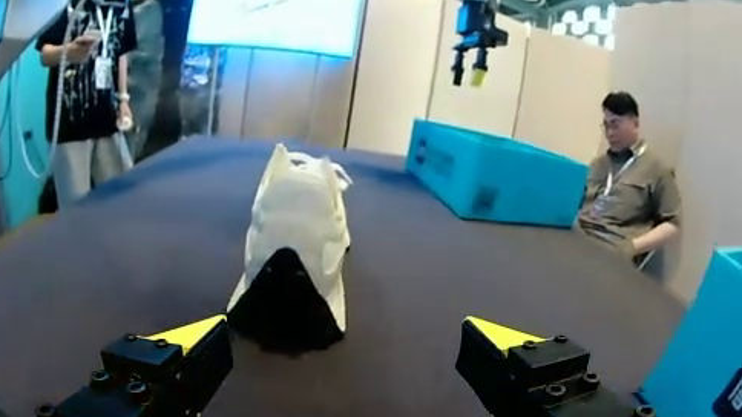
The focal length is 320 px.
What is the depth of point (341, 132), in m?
2.092
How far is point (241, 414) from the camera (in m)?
0.151
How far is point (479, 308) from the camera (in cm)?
28.7
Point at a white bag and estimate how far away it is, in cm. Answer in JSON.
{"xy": [292, 244], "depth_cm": 19.4}
